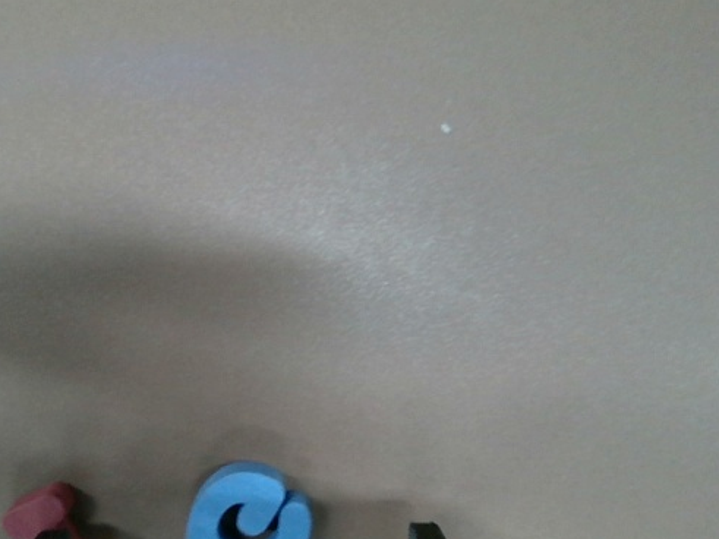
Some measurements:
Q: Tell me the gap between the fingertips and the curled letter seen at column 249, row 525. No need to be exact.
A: 2 cm
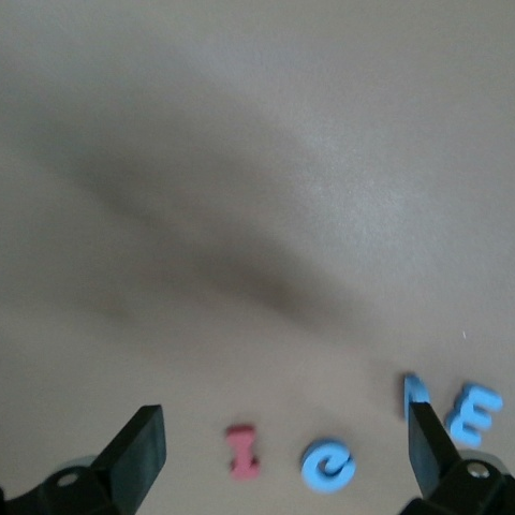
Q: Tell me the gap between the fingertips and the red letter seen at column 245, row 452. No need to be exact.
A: 12 cm
